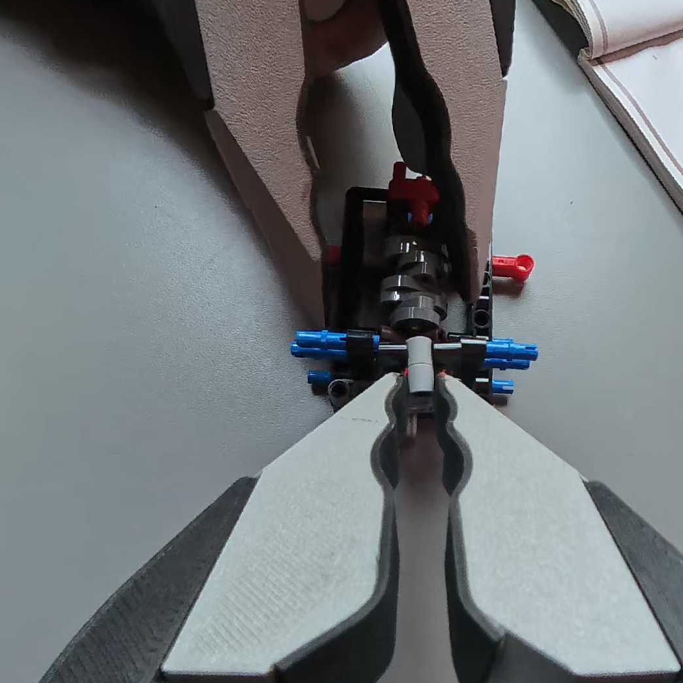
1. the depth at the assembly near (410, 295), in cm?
about 17.1 centimeters
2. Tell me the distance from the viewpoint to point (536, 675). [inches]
about 2.2 inches
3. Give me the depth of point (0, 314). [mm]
about 215 millimeters
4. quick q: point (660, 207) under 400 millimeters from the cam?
yes
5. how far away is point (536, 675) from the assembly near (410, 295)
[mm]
about 127 millimeters
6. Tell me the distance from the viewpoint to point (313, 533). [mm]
about 81 millimeters
